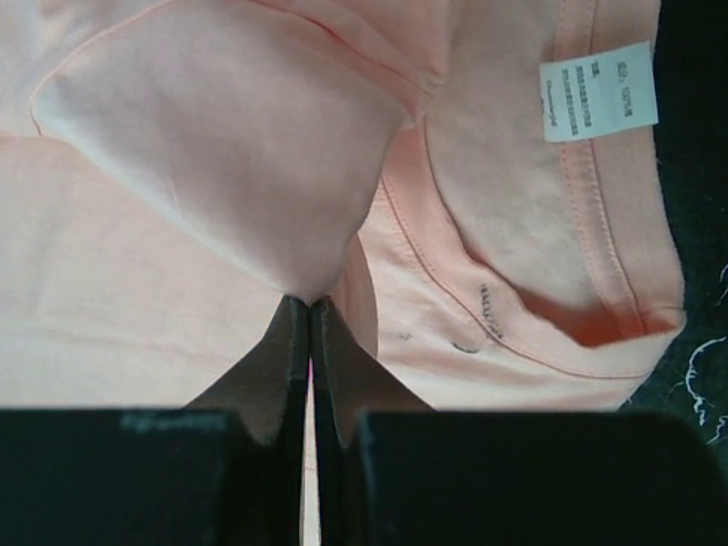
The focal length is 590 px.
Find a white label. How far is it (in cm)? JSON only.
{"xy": [595, 94], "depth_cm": 17.7}
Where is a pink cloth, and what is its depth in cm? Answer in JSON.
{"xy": [136, 90], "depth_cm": 20.5}
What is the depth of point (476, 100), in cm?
20.1
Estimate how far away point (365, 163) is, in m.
0.170
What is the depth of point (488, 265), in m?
0.227
